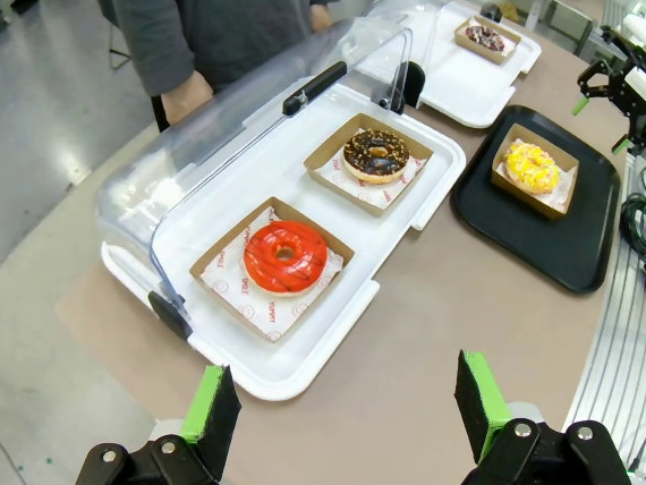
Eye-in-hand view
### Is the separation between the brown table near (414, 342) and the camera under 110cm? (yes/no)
yes

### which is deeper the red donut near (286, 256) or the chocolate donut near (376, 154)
chocolate donut

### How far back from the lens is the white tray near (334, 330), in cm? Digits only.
43.2

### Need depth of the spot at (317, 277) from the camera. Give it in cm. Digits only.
46.1

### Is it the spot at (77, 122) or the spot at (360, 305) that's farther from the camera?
spot at (77, 122)

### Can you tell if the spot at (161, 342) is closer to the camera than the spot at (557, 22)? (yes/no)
yes

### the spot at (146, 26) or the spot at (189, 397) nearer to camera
spot at (189, 397)

